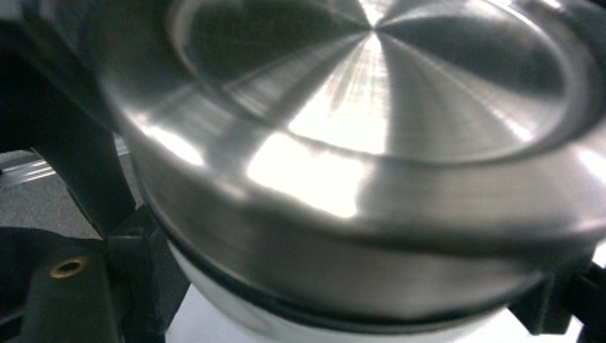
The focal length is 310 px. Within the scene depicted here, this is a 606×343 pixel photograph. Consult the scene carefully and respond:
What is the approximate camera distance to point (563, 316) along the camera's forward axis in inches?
2.74
